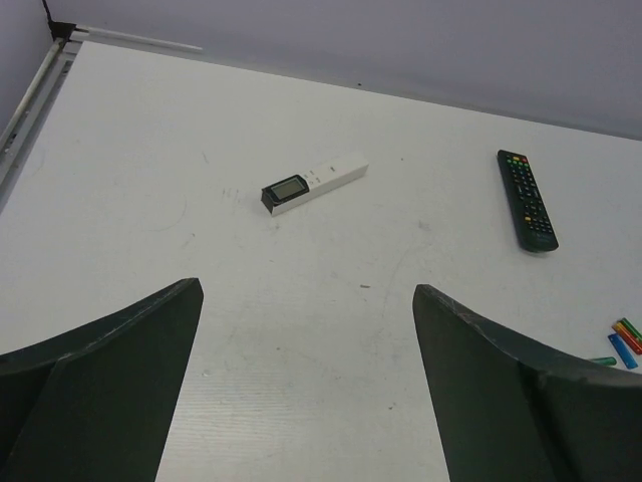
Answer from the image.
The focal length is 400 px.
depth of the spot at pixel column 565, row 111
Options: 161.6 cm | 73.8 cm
73.8 cm
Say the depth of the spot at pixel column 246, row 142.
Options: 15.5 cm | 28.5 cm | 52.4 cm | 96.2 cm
52.4 cm
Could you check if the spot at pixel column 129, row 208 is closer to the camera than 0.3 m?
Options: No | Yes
No
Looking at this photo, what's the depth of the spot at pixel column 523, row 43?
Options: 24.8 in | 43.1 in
24.8 in
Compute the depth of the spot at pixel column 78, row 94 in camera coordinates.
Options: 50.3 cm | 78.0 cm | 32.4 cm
50.3 cm
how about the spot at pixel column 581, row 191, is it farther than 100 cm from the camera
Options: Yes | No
No
